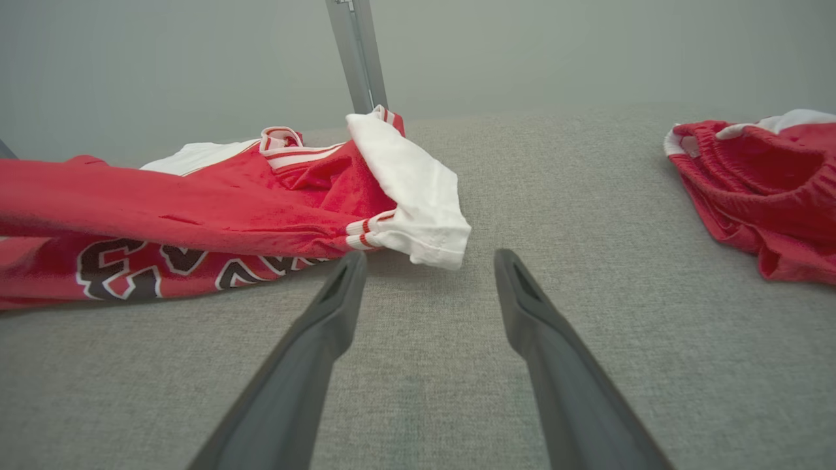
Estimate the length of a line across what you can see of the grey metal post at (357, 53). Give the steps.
True size ≈ 7.1 cm
Edge pixels: (341, 58), (377, 48)
Size in the image = √((377 - 341)² + (58 - 48)²) = 37 px
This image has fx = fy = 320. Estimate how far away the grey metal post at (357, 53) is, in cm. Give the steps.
Distance from the camera = focal length × true size / size in the image = 320 × 7.1 / 37 = 61.4 cm
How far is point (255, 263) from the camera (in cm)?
18.7
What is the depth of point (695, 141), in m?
0.228
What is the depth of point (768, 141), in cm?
17.5
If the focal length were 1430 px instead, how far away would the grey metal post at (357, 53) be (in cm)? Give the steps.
Distance from the camera = focal length × true size / size in the image = 1430 × 7.1 / 37 = 274.4 cm
